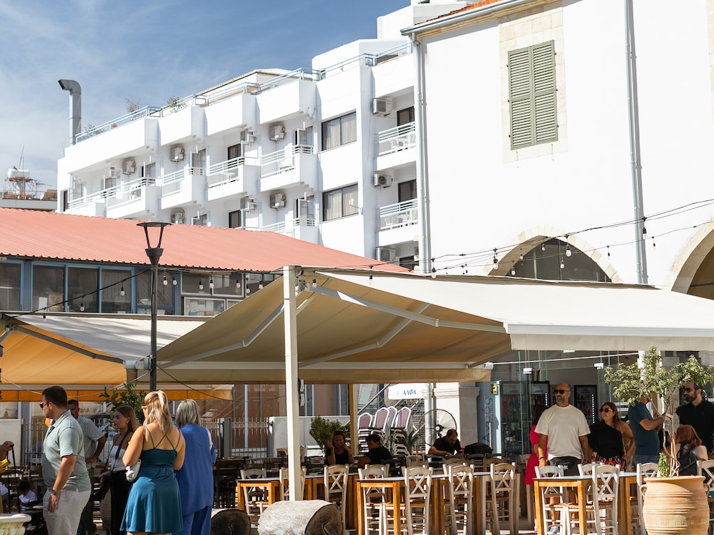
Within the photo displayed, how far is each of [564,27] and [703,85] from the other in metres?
2.75

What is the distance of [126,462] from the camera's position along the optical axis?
31.0 feet

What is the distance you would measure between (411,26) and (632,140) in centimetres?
504

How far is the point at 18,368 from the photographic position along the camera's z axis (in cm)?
1722

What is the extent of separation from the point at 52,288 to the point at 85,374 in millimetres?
10795

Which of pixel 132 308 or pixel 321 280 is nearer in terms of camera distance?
pixel 321 280

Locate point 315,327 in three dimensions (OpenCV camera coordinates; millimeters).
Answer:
(-426, 625, 15351)

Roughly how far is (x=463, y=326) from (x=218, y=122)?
37.0 meters

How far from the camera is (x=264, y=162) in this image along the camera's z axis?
154ft

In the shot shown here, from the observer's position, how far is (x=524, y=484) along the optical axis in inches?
617

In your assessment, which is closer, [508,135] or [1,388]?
[1,388]

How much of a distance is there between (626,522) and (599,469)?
1.75 ft

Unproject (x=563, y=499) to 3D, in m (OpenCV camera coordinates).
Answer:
(1.80, 2.01, 12.64)

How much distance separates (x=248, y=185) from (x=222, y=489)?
97.5 ft

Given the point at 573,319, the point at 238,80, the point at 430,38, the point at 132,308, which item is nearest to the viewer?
the point at 573,319

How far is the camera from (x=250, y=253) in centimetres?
3043

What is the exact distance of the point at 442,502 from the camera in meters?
14.1

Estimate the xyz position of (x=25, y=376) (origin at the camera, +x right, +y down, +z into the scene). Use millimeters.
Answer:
(-3857, 1255, 17195)

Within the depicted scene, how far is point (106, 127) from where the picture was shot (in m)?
54.8

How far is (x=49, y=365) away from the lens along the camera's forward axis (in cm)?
1738

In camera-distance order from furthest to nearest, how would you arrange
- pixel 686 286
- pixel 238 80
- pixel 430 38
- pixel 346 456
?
pixel 238 80 > pixel 430 38 > pixel 686 286 > pixel 346 456

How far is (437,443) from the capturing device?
1973 centimetres

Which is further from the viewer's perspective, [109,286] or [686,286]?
[109,286]
